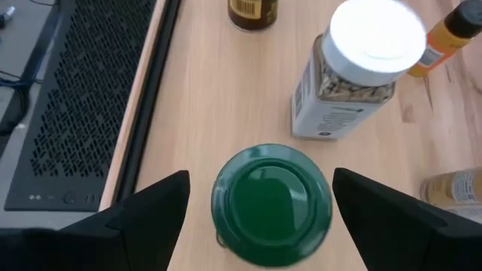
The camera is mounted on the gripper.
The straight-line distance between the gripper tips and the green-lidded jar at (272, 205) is 2.2 centimetres.
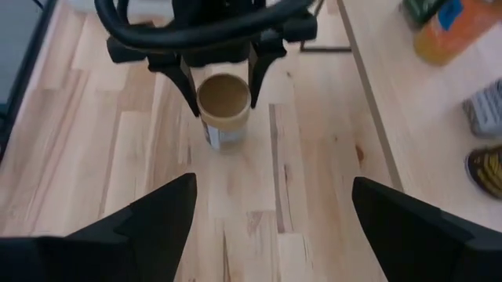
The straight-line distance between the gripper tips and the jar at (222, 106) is 18.1 centimetres.
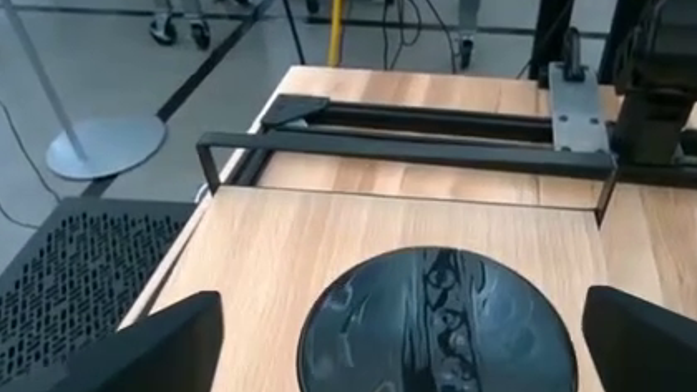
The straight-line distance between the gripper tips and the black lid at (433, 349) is 2.6 centimetres.
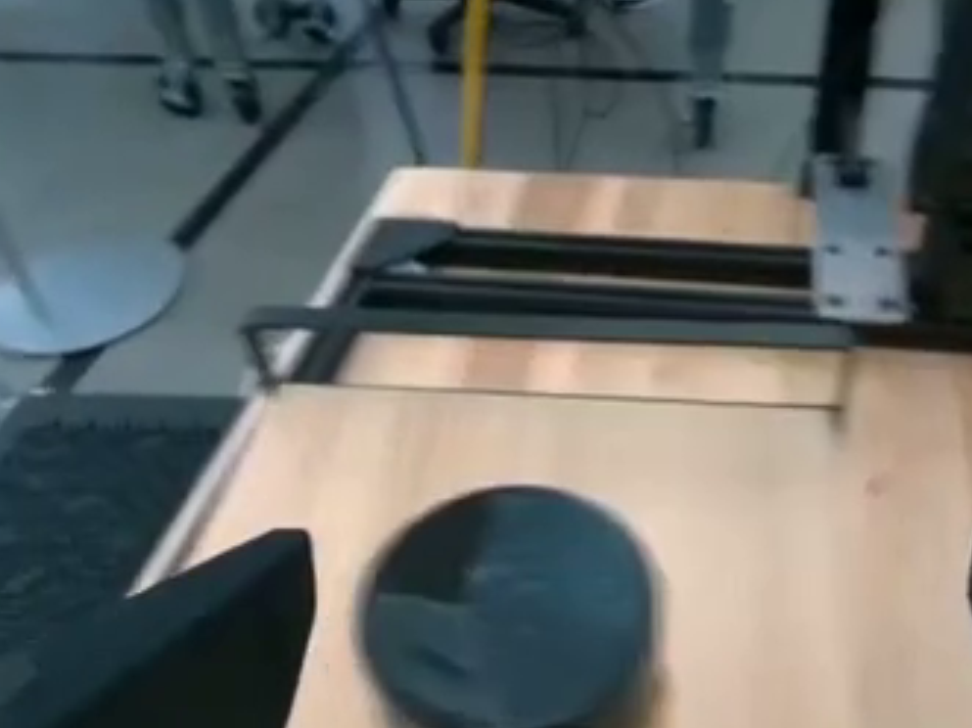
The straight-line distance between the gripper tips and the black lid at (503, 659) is 3.2 centimetres.
